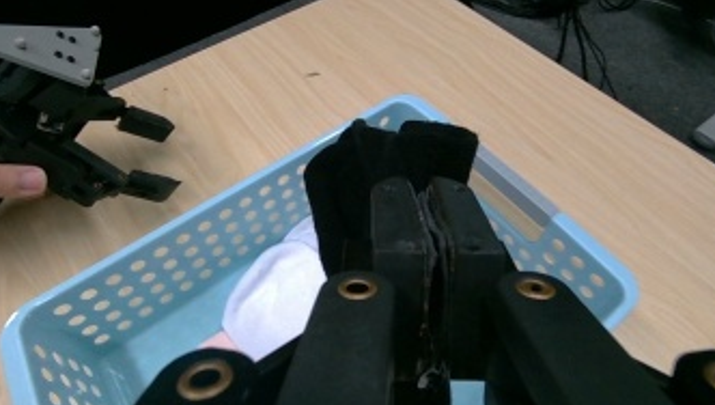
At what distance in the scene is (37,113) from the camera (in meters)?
0.32

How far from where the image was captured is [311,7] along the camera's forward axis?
559mm

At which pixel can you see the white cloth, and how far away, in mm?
(276, 300), 331 mm

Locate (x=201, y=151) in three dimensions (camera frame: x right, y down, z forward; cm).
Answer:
(-14.4, -4.7, 43.6)

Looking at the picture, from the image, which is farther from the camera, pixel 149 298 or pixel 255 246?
pixel 255 246

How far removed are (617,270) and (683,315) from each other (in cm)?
12.2

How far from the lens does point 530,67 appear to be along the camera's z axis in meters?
0.49

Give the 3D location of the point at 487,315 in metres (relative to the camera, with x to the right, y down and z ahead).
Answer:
(0.021, 0.018, 0.075)

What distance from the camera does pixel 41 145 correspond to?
12.24 inches

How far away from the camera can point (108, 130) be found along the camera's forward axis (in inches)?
17.81

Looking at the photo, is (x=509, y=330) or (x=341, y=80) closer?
(x=509, y=330)

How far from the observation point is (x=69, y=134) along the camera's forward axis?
368 mm

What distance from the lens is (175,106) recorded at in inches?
18.44

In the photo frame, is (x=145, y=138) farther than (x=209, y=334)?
Yes

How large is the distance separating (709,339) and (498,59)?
1.059 feet

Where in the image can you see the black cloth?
(395, 166)

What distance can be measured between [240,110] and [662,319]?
0.40m

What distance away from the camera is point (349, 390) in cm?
5.3

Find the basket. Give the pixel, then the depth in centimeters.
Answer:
(138, 274), 29.7 centimeters

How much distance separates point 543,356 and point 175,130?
45.0 cm
